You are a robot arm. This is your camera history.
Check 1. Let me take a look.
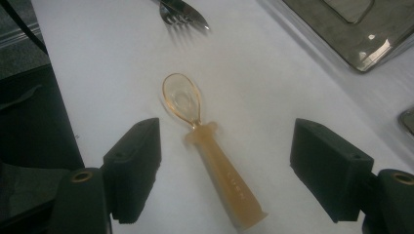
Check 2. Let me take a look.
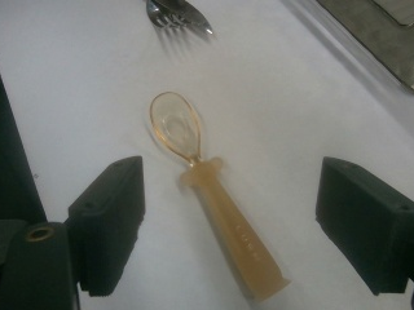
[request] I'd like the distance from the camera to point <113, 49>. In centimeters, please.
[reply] About 21.5 cm
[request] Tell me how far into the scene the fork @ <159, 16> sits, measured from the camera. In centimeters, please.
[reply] About 22.8 cm
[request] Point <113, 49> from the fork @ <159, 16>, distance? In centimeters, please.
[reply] About 4.8 cm
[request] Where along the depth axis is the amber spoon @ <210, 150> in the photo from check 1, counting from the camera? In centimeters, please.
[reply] About 16.1 cm
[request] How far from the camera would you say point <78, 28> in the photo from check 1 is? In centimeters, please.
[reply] About 22.5 cm
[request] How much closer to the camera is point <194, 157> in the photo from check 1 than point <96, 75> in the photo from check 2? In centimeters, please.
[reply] 3.7 cm
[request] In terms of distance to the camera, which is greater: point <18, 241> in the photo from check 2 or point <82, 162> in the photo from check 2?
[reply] Point <82, 162> in the photo from check 2
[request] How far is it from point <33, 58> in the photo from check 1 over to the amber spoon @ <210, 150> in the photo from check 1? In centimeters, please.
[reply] About 125.0 cm
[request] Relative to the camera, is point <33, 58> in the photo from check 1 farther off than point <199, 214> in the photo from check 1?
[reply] Yes
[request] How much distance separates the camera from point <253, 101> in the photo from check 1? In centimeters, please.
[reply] About 18.8 cm
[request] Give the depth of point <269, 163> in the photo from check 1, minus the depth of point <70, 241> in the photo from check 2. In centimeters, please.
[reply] 10.2 cm
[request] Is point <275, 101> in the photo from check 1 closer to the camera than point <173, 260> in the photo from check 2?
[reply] No
